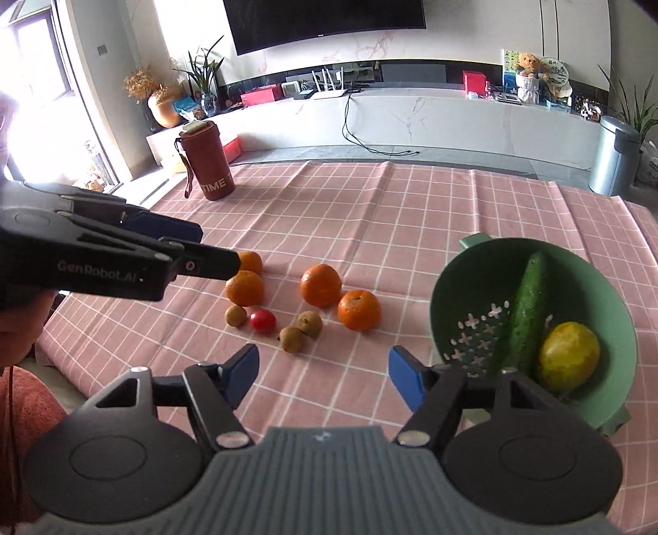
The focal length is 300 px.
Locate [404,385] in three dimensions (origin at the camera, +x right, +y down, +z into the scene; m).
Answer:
(0.029, 0.039, 0.104)

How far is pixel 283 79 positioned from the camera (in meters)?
1.780

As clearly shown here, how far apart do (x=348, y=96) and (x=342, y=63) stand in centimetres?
32.8

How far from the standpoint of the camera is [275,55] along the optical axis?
1.649 meters

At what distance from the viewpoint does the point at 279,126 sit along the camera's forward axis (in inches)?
69.81

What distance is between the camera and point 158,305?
402mm

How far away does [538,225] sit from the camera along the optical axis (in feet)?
1.261

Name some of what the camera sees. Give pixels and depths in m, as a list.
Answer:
- pink checked cloth (411,214): 0.448 m
- cherry tomato (262,320): 0.327 m
- yellow fruit (570,355): 0.188 m
- green colander (448,288): 0.254 m
- cucumber (527,313): 0.226 m

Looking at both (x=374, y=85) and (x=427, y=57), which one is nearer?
(x=427, y=57)

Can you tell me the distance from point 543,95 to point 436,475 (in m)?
1.980

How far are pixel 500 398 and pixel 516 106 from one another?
5.724 ft

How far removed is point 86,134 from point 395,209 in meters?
3.406

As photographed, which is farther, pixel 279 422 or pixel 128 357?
pixel 128 357

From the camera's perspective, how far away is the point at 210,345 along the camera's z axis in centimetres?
33.7

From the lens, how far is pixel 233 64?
5.791ft

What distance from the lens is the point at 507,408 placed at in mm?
62

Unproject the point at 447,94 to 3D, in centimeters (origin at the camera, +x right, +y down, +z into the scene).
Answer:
(67.0, -99.2, 137.1)

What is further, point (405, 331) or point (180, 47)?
point (180, 47)
